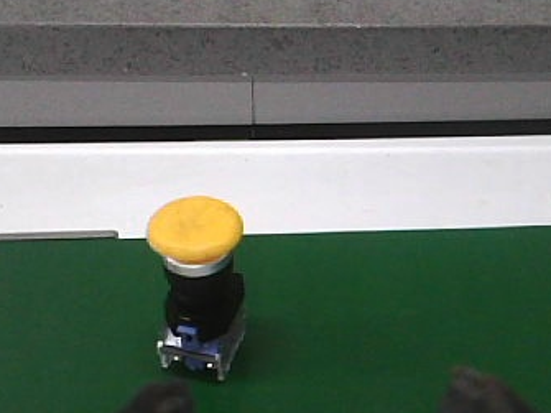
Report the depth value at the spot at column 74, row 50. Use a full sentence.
The spot at column 74, row 50 sits 57.6 cm from the camera.
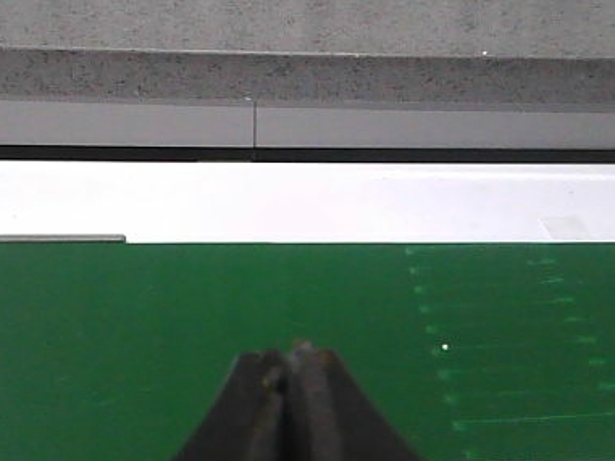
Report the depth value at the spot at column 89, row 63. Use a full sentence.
The spot at column 89, row 63 sits 57.9 cm from the camera.
